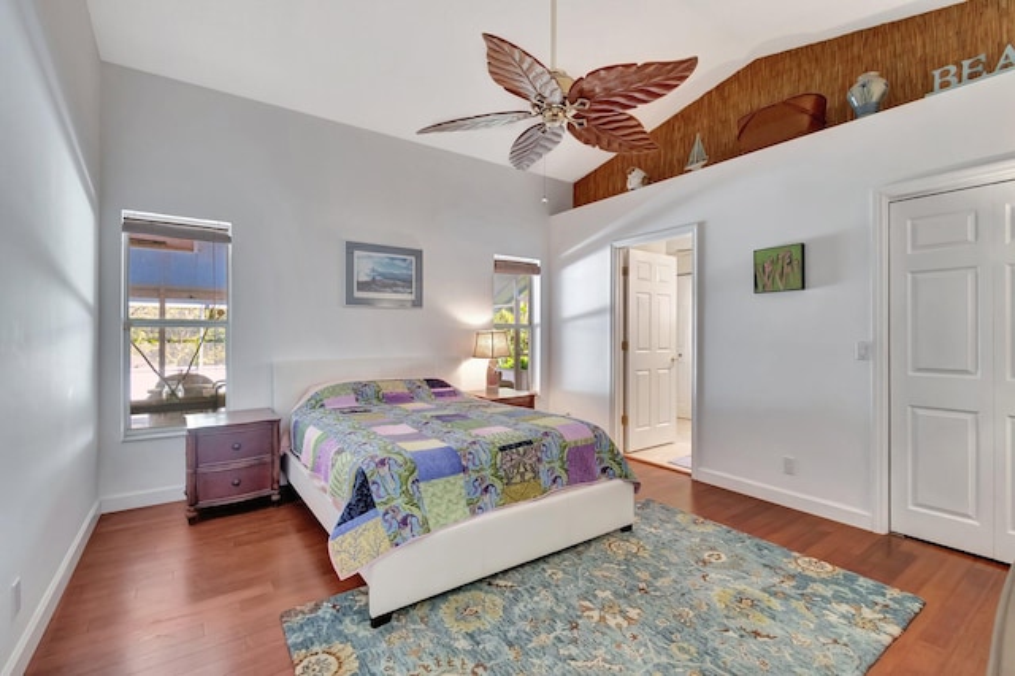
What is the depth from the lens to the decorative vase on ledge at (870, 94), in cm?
288.7
